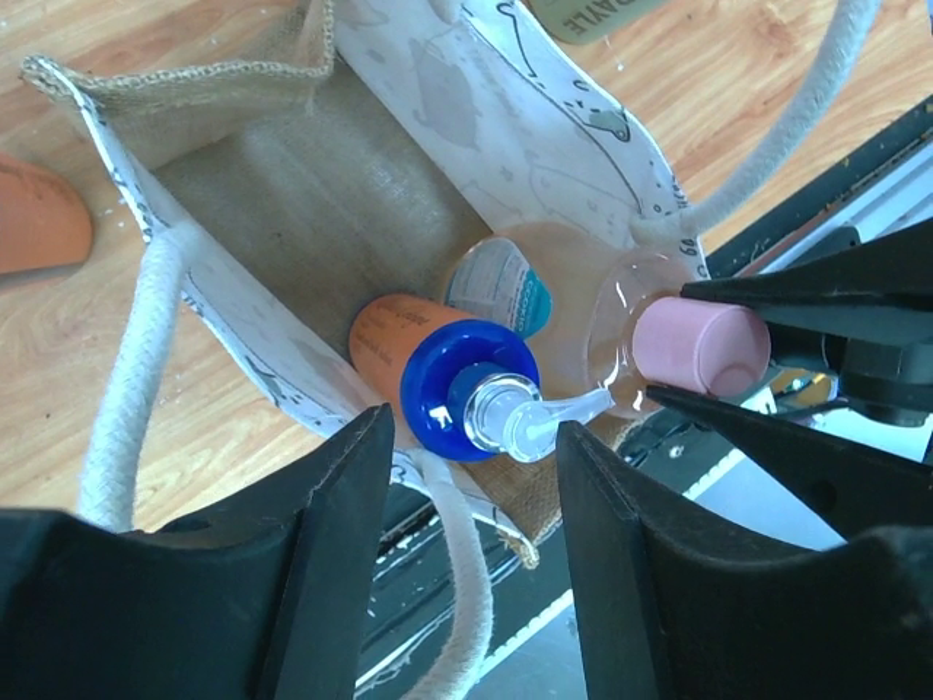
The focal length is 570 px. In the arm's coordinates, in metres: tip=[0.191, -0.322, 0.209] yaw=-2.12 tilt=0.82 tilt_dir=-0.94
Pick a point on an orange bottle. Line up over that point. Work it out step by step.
Orange bottle: at (468, 391)
Spot straight below the gripper: (408, 381)
Offset right in the picture ≈ 0.015 m
Offset up in the picture ≈ 0.000 m
Picture right, in the arm's axes = (cos(yaw), sin(yaw)) = (cos(-2.12), sin(-2.12)) = (-0.522, -0.853)
Picture up, in the arm's axes = (-sin(yaw), cos(yaw)) = (0.853, -0.522)
Move = offset right × picture right + offset up × picture up = 0.015 × (-0.522, -0.853) + 0.000 × (0.853, -0.522) = (-0.008, -0.013) m
Target = tip + move = (0.191, -0.322) + (-0.008, -0.013) = (0.183, -0.335) m
Distance to move = √((-0.008)² + (-0.013)²) = 0.015 m
Already lined up (within 0.02 m)? 0.015 < 0.02, so yes
